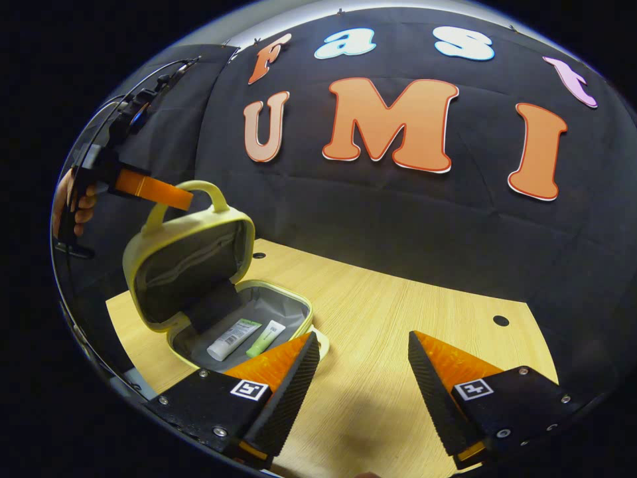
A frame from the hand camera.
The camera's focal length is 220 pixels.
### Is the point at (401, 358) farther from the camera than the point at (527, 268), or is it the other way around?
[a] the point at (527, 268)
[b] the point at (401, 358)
a

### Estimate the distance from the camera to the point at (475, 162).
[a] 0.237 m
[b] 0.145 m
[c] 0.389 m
c

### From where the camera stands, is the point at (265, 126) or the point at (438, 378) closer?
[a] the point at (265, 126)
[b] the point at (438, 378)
b

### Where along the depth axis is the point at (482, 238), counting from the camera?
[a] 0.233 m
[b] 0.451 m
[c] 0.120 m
b

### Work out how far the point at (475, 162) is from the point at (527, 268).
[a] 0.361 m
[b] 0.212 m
a

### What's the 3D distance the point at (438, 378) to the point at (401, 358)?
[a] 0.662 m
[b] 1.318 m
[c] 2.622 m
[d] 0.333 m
d

